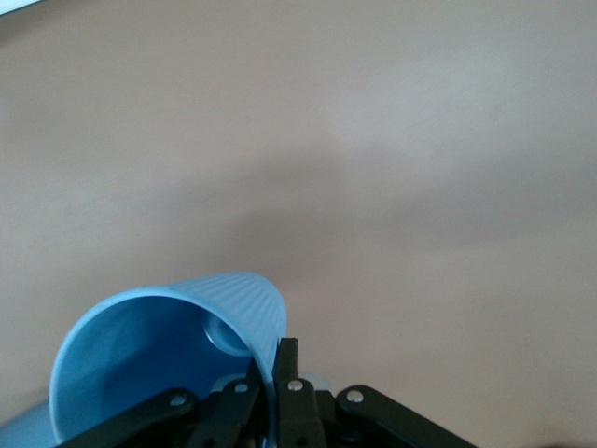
Compare the surface at (88,191) with the surface at (183,409): which one is closer to the camera? The surface at (183,409).
